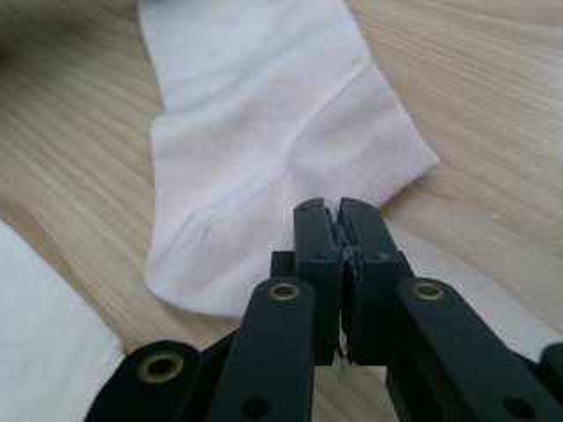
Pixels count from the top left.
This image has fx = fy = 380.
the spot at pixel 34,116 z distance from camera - 0.161 m
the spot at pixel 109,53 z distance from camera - 0.171 m
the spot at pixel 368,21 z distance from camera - 0.156 m
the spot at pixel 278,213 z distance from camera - 0.102 m
